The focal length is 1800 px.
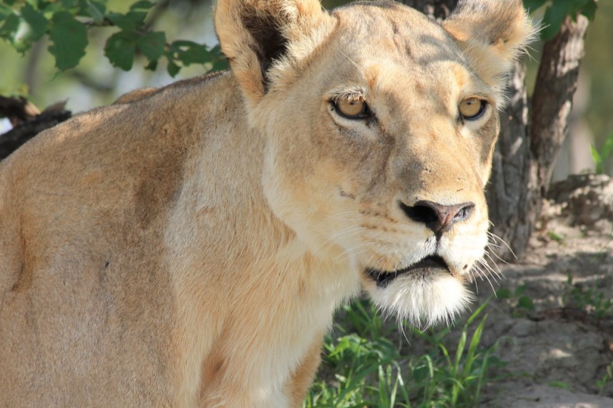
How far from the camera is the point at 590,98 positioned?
50874 mm

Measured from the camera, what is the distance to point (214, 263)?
248 inches

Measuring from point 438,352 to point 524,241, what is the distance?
134cm

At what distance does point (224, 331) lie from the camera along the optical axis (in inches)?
253

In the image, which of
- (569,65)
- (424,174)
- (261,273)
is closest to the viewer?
(424,174)

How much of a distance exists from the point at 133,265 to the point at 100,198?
37 centimetres

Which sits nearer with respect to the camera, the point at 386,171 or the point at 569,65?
the point at 386,171

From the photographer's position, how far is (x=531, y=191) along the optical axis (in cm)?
1088

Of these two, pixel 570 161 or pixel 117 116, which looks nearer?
pixel 117 116

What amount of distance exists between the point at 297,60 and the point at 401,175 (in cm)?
101

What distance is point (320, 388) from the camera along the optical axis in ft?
30.9

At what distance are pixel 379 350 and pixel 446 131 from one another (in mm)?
4035

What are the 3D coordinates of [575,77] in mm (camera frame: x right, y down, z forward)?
(1675, -791, 11198)

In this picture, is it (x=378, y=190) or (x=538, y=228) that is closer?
(x=378, y=190)

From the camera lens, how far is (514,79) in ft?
35.2

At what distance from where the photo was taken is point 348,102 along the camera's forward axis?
585cm

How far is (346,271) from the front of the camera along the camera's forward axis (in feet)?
20.8

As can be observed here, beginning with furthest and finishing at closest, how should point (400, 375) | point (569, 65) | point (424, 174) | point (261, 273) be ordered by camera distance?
point (569, 65)
point (400, 375)
point (261, 273)
point (424, 174)

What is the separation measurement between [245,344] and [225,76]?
1.04 metres

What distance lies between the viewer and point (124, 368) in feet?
19.3

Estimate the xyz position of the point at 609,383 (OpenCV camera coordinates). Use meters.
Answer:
(1.53, 0.90, 9.07)

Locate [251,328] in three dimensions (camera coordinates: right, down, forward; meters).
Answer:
(-0.20, 0.44, 6.41)

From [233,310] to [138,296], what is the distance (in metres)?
0.44
